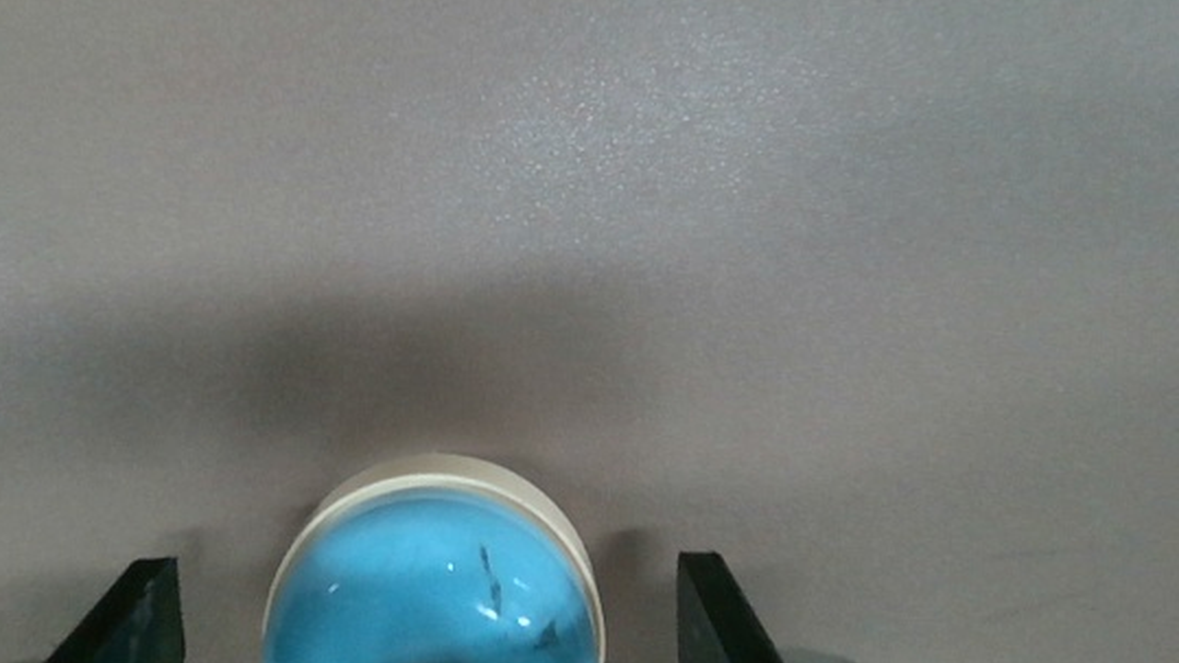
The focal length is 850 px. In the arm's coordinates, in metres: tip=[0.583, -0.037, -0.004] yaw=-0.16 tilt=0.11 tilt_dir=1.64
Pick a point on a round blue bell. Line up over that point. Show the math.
Round blue bell: pixel (436, 635)
Spot straight below the gripper: (427, 572)
Error right in the picture ≈ 0.004 m
Error up in the picture ≈ 0.002 m
Picture right, in the arm's axes = (cos(yaw), sin(yaw)) = (cos(-0.16), sin(-0.16)) = (0.987, -0.159)
Picture up, in the arm's axes = (-sin(yaw), cos(yaw)) = (0.159, 0.987)
Move = error right × picture right + error up × picture up = 0.004 × (0.987, -0.159) + 0.002 × (0.159, 0.987) = (0.004, 0.001) m
Goal = tip + move = (0.583, -0.037) + (0.004, 0.001) = (0.587, -0.036) m
Length of the move = √(0.004² + 0.001²) = 0.004 m
Lined up before the move (within 0.02 m)? 0.004 < 0.02, so yes
